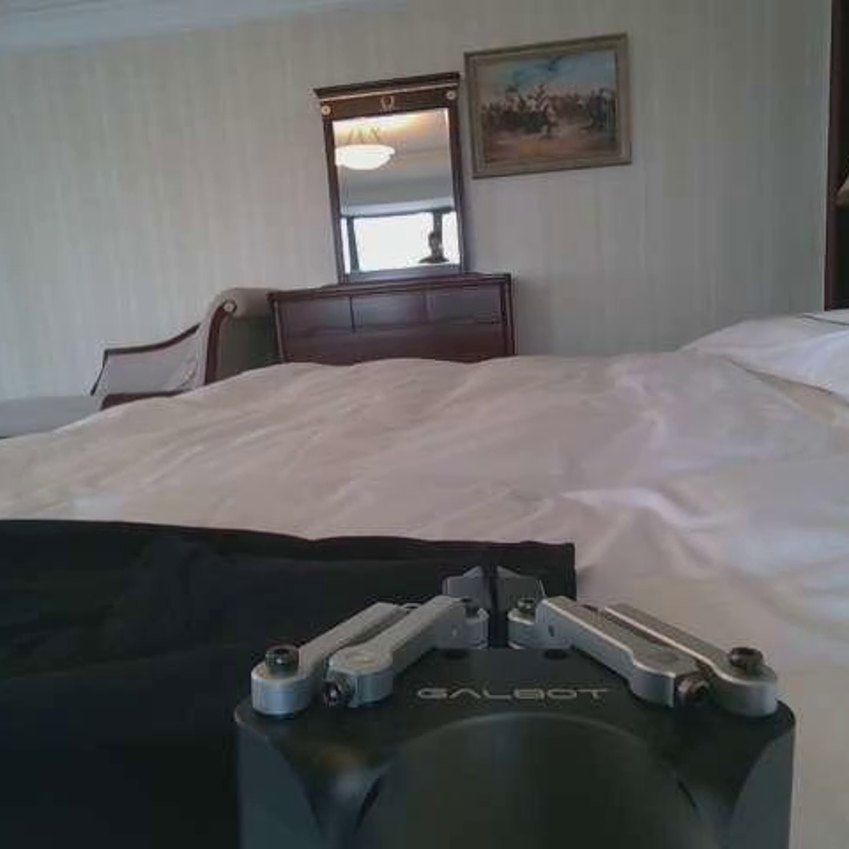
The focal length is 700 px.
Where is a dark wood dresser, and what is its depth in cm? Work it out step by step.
Position in the image: (457, 317)
Edge pixels: (274, 327), (511, 316)
Size in the image = √((511 - 274)² + (327 - 316)²) = 237 px
Physical size ≈ 114.9 cm
Depth = focal length × physical size / size in the image = 700 × 114.9 / 237 = 339.4 cm
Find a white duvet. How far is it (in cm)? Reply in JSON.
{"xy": [733, 499], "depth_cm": 50.9}
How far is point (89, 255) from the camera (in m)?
3.90
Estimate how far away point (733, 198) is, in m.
3.46
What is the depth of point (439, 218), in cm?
362.9
